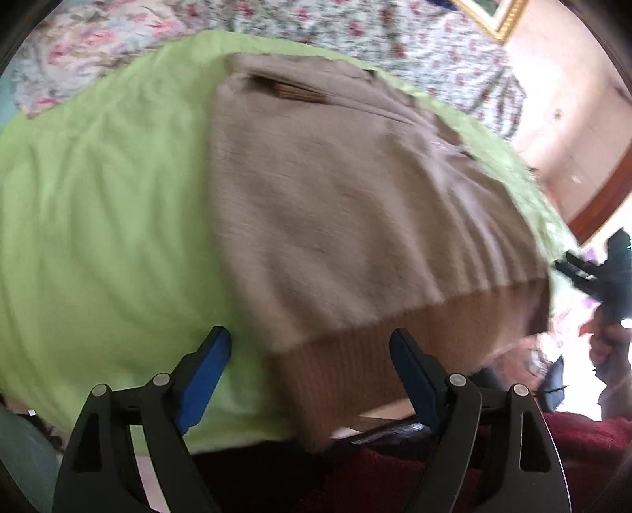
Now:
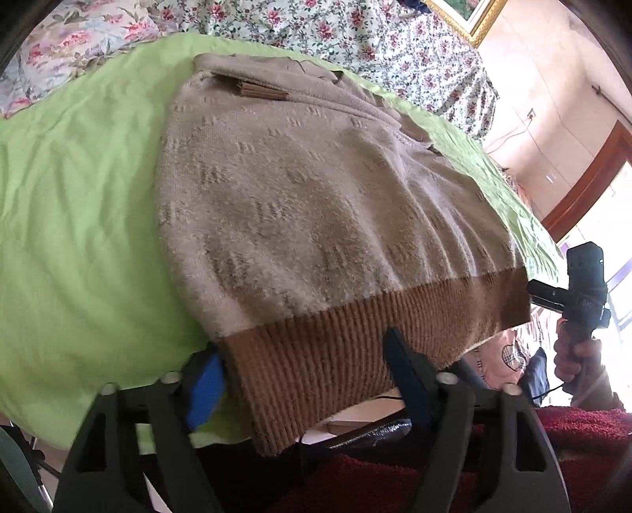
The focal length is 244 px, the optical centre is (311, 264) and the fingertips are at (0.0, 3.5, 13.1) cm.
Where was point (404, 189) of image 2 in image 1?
[442, 198]
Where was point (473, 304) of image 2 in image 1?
[501, 313]
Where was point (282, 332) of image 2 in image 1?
[336, 344]
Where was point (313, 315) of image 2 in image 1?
[366, 328]
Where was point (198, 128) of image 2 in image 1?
[243, 134]
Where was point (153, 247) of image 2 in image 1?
[210, 262]
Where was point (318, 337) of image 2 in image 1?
[369, 348]
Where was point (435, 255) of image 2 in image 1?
[470, 266]
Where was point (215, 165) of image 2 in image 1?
[266, 176]
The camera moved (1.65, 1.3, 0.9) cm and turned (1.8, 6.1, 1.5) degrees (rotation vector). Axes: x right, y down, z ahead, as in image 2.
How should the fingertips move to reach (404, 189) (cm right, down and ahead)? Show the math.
In image 1: (442, 198)
Lens distortion: too large to triangulate
Estimated depth ≈ 21.7 cm
Right of the camera ≈ 9.1 cm
Down from the camera ≈ -7.3 cm
Offset = (right, down, depth) − fingertips = (9.1, -7.3, 21.7) − (0.0, 3.5, 13.1) = (9.1, -10.8, 8.6) cm
Between the fingers? no
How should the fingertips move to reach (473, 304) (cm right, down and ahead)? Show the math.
In image 1: (501, 313)
Lens distortion: too large to triangulate
Estimated depth ≈ 19.5 cm
Right of the camera ≈ 15.6 cm
Down from the camera ≈ 3.8 cm
Offset = (right, down, depth) − fingertips = (15.6, 3.8, 19.5) − (0.0, 3.5, 13.1) = (15.6, 0.3, 6.4) cm
Between the fingers? no
